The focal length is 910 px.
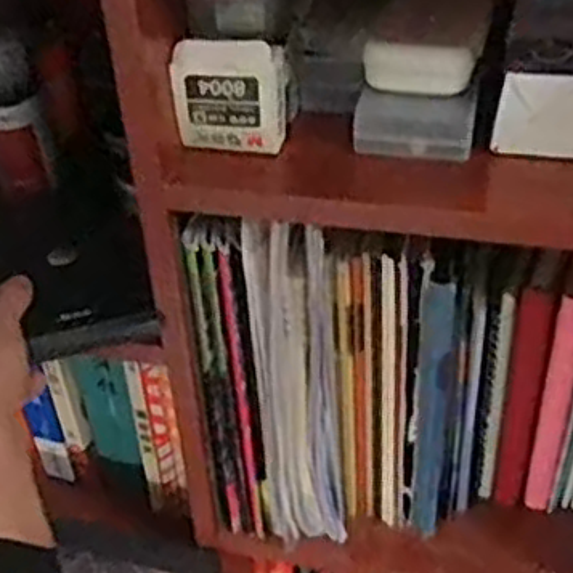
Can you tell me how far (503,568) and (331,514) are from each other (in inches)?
5.37

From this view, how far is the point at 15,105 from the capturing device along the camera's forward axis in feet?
2.140

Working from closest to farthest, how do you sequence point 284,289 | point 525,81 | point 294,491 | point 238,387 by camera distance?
point 525,81, point 284,289, point 238,387, point 294,491

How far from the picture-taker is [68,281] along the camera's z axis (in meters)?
0.701

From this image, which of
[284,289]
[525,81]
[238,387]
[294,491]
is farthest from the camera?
[294,491]

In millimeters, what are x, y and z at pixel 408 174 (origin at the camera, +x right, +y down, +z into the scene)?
(65, -59, 495)

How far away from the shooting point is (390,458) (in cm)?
65.3

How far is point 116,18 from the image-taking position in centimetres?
44.2

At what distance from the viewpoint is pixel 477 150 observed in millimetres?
493

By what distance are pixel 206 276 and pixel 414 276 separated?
0.405 feet

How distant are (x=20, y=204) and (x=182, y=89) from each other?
23.7 centimetres

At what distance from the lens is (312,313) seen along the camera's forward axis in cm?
55.6

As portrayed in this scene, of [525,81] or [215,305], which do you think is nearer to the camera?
[525,81]

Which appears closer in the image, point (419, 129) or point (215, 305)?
point (419, 129)

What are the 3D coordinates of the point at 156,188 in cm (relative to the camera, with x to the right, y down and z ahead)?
(-7.1, -5.3, 49.6)

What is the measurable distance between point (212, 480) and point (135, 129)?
0.289m

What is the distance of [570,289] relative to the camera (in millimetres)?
580

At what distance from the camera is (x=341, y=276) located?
0.563m

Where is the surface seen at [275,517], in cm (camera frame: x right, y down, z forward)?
(-0.8, 17.5, 67.8)

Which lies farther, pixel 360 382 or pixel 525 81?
pixel 360 382

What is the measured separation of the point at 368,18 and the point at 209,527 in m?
0.388

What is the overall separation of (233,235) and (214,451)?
0.191 m

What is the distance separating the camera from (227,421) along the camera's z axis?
62.0 cm
